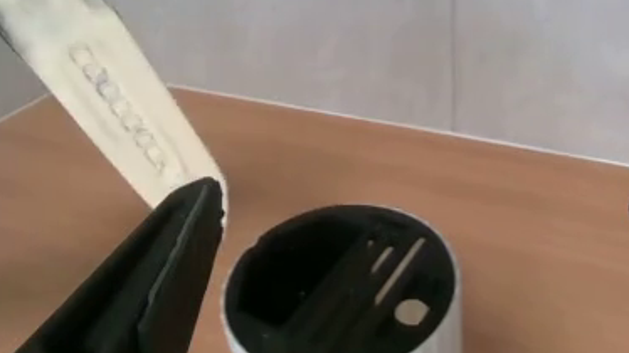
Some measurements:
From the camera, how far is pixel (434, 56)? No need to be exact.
Its depth is about 79 centimetres.
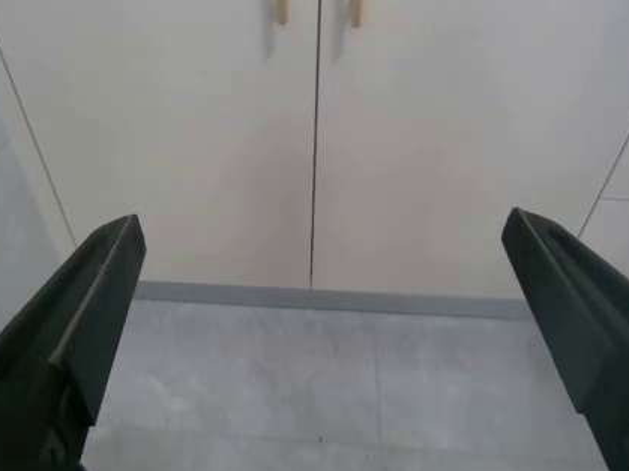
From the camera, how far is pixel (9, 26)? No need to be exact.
Its depth is about 60 centimetres.
